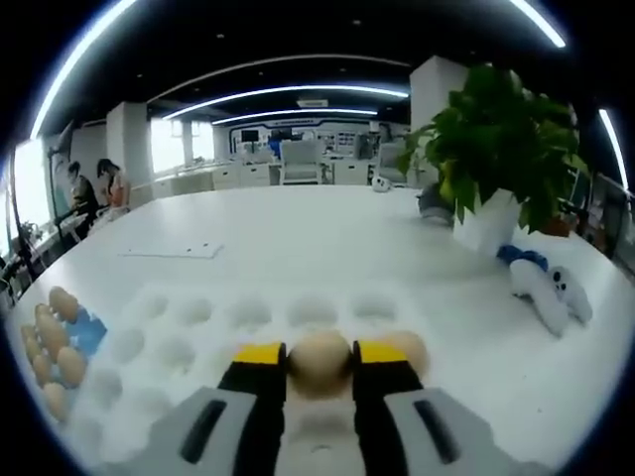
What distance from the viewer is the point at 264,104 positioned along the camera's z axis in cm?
490.0

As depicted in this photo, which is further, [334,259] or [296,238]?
[296,238]

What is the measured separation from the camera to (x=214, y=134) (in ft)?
16.513

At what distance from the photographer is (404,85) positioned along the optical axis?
11.022 feet

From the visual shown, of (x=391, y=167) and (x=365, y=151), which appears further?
(x=365, y=151)

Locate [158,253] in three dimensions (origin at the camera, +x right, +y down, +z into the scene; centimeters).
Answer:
(-30.9, 1.5, 31.0)

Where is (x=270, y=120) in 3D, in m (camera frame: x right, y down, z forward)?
(-1.501, -3.753, 5.325)

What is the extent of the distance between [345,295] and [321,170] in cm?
225.7

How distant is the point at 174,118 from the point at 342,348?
6.559 m

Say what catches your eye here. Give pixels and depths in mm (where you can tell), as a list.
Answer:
- potted plant (496, 169)
- white tray (198, 317): 182 mm
- egg tray (84, 332)

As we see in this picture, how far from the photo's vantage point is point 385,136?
5.538 metres

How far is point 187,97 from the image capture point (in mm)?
3127

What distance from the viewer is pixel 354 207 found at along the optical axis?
53.3 centimetres

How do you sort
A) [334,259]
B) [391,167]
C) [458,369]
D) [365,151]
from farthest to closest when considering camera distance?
[365,151] > [391,167] > [334,259] > [458,369]

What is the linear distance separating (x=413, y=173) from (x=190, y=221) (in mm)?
2463

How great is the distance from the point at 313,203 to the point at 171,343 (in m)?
0.487

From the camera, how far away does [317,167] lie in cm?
224.3

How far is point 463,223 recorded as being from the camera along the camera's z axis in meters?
0.323
